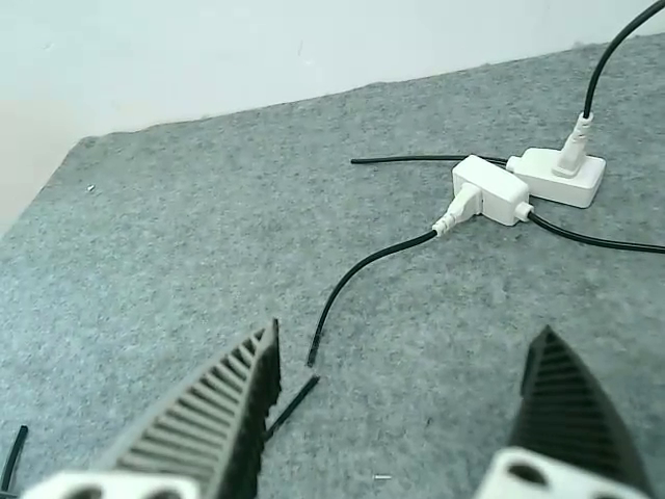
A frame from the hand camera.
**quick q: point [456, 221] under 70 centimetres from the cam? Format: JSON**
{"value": true}

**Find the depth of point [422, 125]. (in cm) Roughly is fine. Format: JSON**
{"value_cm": 41}

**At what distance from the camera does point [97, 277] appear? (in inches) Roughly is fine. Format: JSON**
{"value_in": 15}

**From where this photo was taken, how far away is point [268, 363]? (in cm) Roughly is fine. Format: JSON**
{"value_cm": 11}

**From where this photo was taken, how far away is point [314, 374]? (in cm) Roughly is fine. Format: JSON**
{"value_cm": 27}

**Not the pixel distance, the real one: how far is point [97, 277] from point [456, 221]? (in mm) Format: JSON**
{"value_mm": 290}

